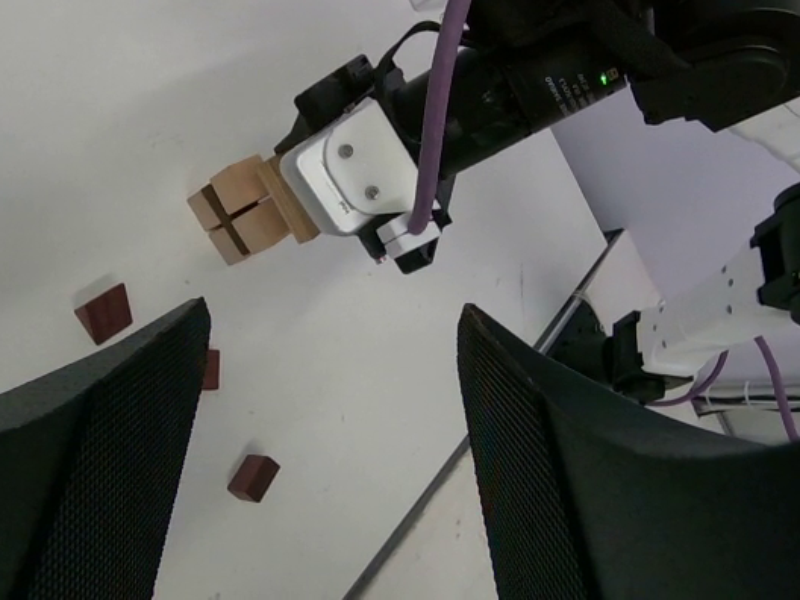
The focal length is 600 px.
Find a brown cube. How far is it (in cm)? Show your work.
Position in the image: (255, 475)
Edge pixels: (241, 499), (266, 456)
Size in pixels = √((266 - 241)² + (499 - 456)²) = 50 px
True size ≈ 3.3 cm
Depth = focal length × true size / size in pixels = 600 × 3.3 / 50 = 39.6 cm
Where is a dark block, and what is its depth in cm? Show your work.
Position in the image: (106, 315)
Edge pixels: (85, 328), (127, 303)
Size in pixels = √((127 - 85)² + (328 - 303)²) = 49 px
True size ≈ 3.0 cm
Depth = focal length × true size / size in pixels = 600 × 3.0 / 49 = 36.7 cm
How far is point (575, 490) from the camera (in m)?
0.070
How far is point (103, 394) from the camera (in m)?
0.090
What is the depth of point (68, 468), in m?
0.079
